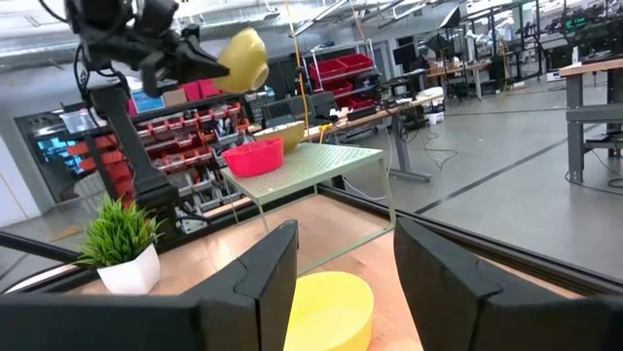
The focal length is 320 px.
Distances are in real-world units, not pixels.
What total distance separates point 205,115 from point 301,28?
9.152 feet

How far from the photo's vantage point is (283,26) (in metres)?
4.371

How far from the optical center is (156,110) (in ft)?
6.751

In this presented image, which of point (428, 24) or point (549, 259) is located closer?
point (549, 259)

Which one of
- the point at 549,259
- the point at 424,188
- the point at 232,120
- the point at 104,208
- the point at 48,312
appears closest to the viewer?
the point at 48,312

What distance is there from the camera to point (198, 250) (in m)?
0.650

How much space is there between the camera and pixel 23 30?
11.484 ft

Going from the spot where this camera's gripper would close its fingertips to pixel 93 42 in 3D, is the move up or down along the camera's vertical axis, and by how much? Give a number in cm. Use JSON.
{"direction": "up", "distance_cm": 20.9}

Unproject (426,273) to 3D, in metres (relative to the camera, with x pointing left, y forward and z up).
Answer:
(-0.029, 0.080, -0.025)

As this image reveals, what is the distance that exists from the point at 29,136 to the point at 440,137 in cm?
517.7

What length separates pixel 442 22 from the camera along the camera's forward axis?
15.215ft

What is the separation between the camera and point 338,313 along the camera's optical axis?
36.0cm

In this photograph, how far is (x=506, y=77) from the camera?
4.476 meters

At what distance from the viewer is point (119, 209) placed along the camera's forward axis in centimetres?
51.6

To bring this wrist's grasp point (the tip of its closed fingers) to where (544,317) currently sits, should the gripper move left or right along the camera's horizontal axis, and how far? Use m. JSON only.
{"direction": "right", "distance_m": 0.022}

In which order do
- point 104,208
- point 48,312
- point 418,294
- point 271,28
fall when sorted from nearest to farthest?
point 48,312 < point 418,294 < point 104,208 < point 271,28

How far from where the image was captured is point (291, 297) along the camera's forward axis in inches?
3.57

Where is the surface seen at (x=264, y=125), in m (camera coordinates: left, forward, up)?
(0.365, 2.366, 0.375)

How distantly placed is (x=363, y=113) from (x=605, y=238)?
5.346ft

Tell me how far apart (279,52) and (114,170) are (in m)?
2.849

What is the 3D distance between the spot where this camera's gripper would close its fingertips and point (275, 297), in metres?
0.043

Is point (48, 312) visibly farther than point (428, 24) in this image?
No

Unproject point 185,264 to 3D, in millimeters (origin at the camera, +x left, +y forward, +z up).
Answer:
(244, 601, -170)

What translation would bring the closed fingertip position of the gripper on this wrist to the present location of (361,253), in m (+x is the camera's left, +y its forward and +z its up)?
(-0.063, 0.374, -0.101)

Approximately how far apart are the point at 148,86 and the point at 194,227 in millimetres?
389

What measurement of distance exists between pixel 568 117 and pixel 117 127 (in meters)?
2.478

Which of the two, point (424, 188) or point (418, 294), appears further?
point (424, 188)
